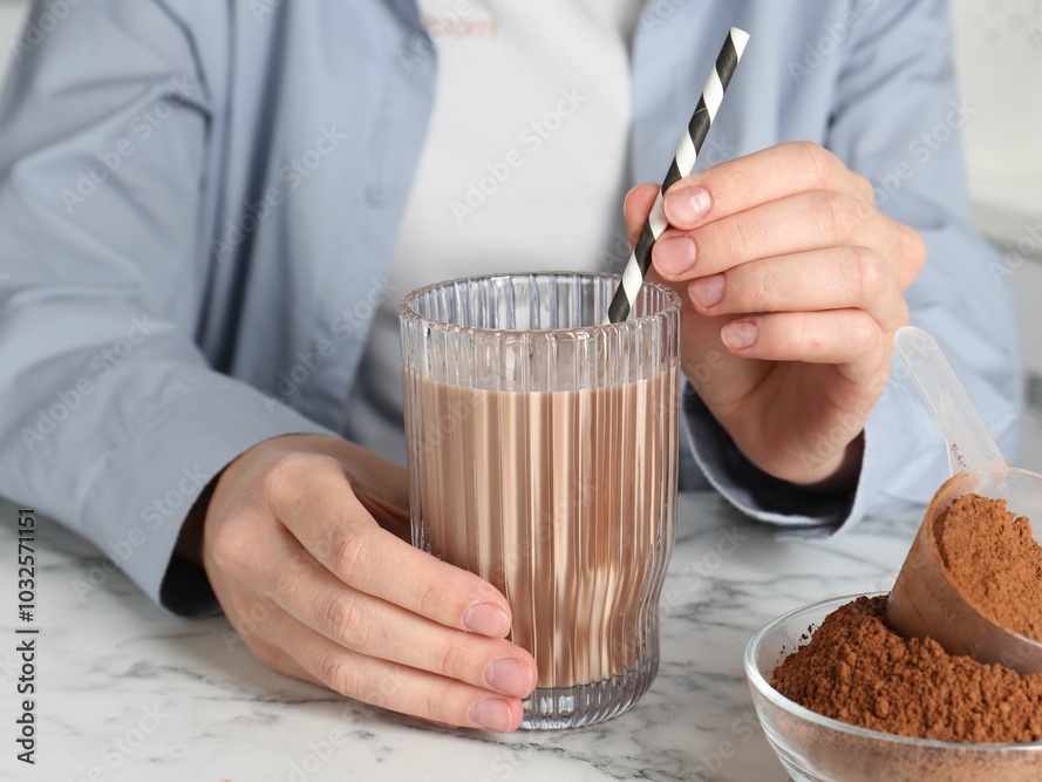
depth to the brown powder near (x=942, y=685) (inches) = 18.9
depth order the black and white striped straw near (x=678, y=172) vs the surface at (x=707, y=564) - farther = surface at (x=707, y=564)
camera range to the chocolate milkshake near (x=551, y=468) (inches) = 20.5
the surface at (x=83, y=344) observed depth (inches) = 27.8
sensor-to-surface at (x=921, y=476) distance (inches) = 28.2
